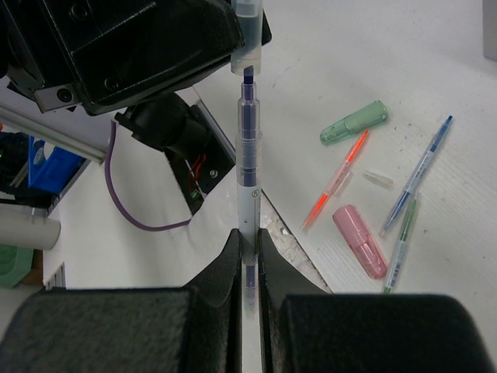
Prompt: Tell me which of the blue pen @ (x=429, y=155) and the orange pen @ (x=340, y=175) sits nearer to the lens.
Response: the blue pen

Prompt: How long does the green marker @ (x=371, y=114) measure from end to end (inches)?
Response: 3.3 inches

